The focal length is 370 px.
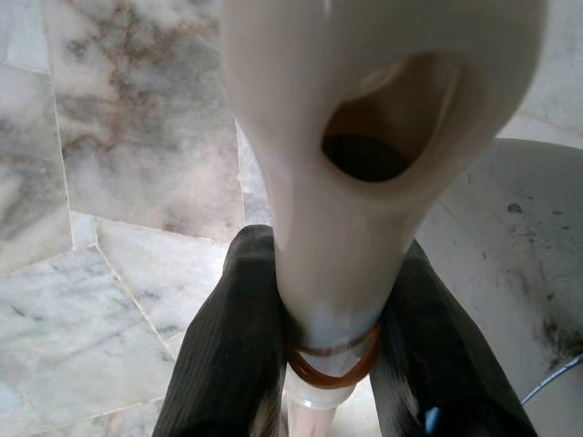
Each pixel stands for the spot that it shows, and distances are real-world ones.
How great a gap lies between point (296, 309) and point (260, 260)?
0.037 ft

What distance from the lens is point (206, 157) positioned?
64.6 cm

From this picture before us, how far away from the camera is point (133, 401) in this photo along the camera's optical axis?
76.8 centimetres

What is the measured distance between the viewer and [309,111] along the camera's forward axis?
5.9cm

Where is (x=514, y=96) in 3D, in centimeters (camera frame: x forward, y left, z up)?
(6.0, -3.6, 2.0)

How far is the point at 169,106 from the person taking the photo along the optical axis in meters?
0.635

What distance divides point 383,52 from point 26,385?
101.0 centimetres

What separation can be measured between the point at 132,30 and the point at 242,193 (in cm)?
32.6

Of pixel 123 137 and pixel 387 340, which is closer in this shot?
pixel 387 340

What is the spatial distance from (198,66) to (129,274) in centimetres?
40.2

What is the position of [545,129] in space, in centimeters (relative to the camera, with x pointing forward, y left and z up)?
(60.8, -41.0, 14.3)

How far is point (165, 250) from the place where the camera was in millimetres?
688

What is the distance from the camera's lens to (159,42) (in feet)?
2.027

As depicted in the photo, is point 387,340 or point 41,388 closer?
point 387,340

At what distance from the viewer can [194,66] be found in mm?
621

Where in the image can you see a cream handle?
(365, 136)

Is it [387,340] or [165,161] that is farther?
[165,161]

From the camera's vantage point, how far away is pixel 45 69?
0.641 meters
